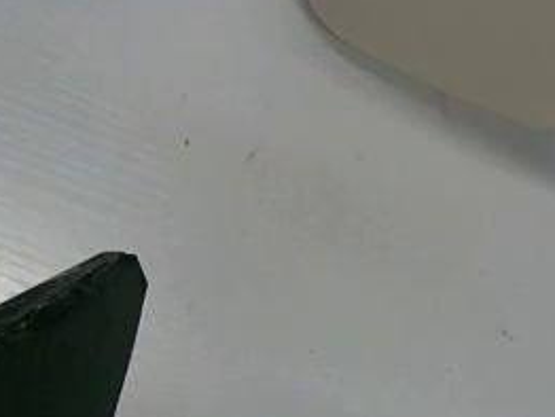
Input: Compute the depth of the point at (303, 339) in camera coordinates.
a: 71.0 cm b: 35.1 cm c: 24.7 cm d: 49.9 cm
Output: b
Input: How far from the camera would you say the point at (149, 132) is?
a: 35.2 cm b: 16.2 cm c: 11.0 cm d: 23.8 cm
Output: a
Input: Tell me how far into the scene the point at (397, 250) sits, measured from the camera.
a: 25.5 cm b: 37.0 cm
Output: b
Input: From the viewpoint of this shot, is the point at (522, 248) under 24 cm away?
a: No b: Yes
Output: a
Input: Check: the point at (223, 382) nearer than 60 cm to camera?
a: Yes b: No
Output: a
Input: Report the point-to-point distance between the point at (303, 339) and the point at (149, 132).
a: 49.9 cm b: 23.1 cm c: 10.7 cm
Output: c
